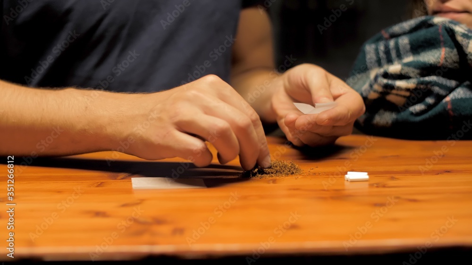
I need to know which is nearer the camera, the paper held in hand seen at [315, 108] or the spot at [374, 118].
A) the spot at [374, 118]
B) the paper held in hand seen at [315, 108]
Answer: B)
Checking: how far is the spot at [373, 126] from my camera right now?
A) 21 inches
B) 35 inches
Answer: B)
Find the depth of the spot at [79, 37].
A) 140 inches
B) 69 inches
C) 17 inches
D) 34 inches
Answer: D)
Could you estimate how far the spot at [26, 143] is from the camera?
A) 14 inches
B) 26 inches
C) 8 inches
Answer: B)
